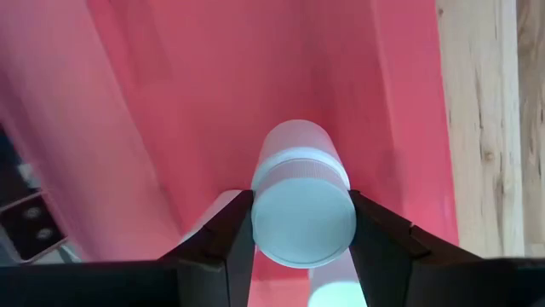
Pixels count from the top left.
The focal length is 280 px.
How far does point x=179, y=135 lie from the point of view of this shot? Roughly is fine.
~8 inches

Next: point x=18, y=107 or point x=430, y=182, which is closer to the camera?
point x=430, y=182

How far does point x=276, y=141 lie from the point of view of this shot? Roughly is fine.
~5 inches

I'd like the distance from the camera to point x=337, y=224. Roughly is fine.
~4 inches

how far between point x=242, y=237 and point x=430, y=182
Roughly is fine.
~5 inches

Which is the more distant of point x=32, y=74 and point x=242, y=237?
point x=32, y=74

